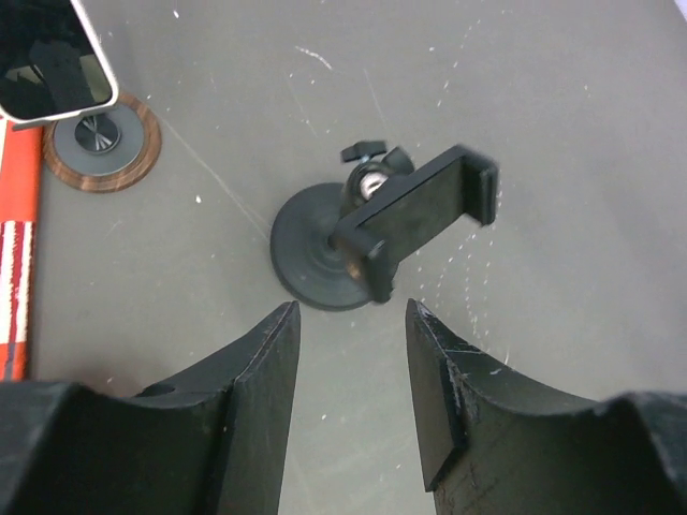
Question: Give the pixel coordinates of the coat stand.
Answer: I can't answer that: there isn't a coat stand in the photo.

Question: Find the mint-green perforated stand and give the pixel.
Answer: I'd need a view that shows the mint-green perforated stand, and this one doesn't.

